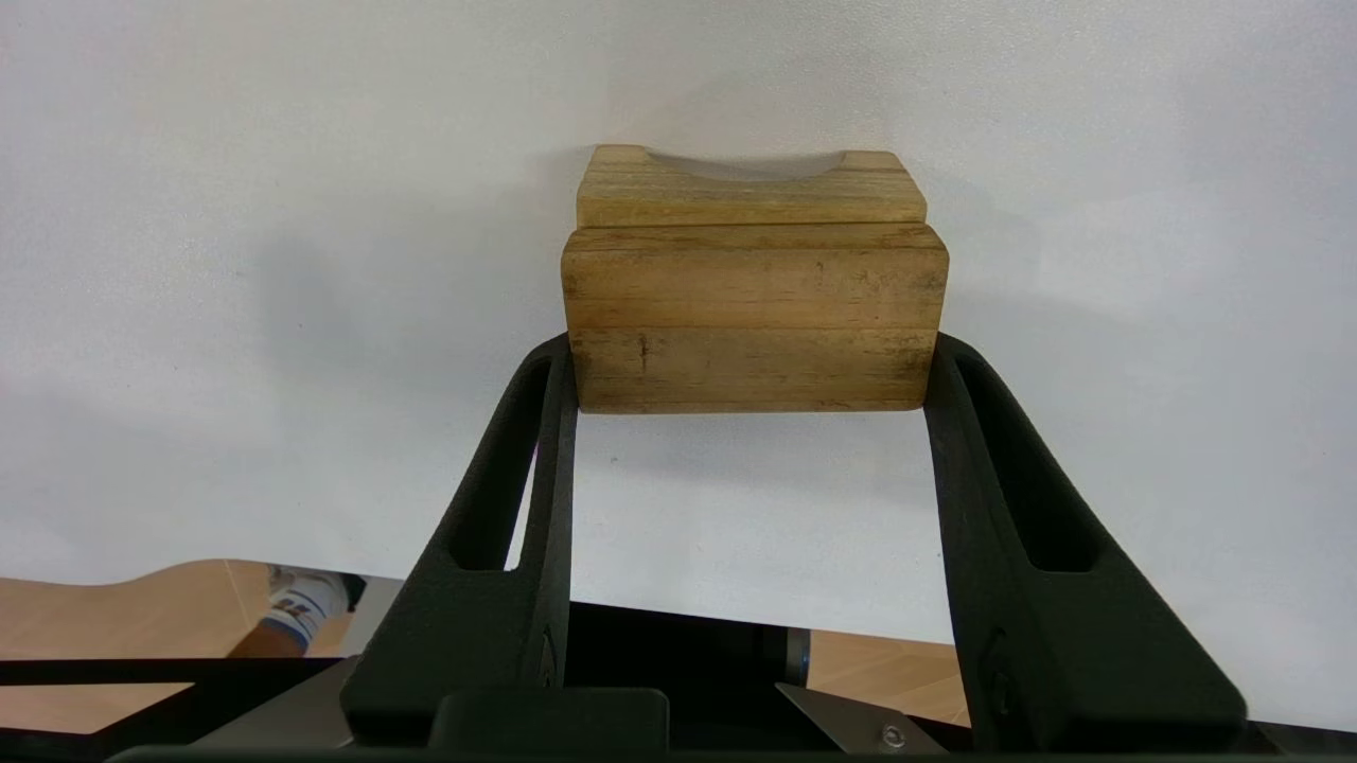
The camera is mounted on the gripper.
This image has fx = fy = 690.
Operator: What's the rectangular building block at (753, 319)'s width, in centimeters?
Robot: 3.5 centimeters
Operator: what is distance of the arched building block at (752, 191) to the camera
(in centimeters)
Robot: 12.7 centimeters
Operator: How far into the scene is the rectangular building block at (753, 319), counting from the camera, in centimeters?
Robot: 12.4 centimeters
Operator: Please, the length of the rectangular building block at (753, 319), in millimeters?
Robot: 67 millimeters
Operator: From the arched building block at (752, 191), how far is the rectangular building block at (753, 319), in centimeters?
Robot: 2.4 centimeters
